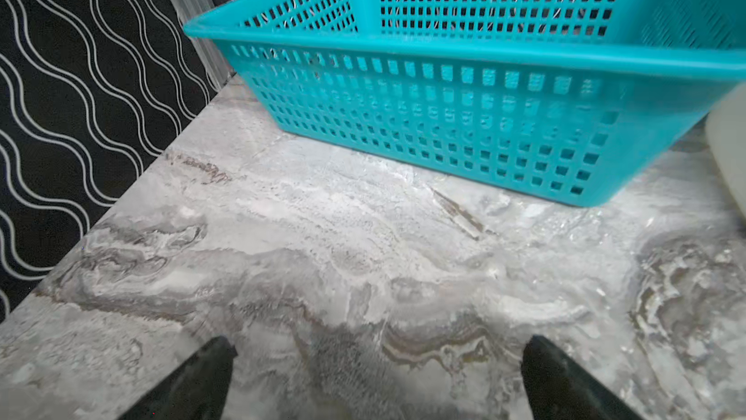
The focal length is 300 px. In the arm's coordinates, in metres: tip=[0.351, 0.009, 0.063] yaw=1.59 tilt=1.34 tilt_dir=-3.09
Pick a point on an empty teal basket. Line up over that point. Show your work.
Empty teal basket: pixel (470, 115)
Going straight down, the gripper lands at: (396, 415)
Error right in the image ~ 0.054 m
Error up in the image ~ 0.123 m
Image right, in the arm's axes = (cos(yaw), sin(yaw)) = (cos(1.59), sin(1.59)) = (-0.019, 1.000)
Image up, in the arm's axes = (-sin(yaw), cos(yaw)) = (-1.000, -0.019)
Move = error right * image right + error up * image up = 0.054 * (-0.019, 1.000) + 0.123 * (-1.000, -0.019) = (-0.124, 0.052) m
New position = tip + move = (0.351, 0.009) + (-0.124, 0.052) = (0.227, 0.061) m
Distance to move = sqrt((-0.124)**2 + 0.052**2) = 0.134 m
Lined up to begin with (within 0.02 m)? 0.134 >= 0.02, so no
